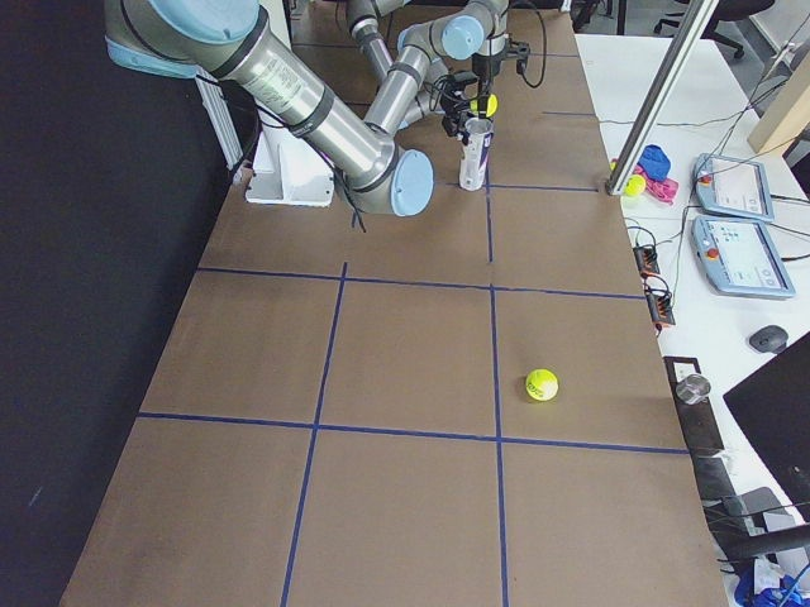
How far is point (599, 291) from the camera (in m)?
1.234
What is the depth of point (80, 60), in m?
0.862
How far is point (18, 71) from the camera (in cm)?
72.7
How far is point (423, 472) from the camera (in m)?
0.968
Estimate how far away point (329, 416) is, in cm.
103.4
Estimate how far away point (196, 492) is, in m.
0.946
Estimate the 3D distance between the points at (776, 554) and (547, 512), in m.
0.478
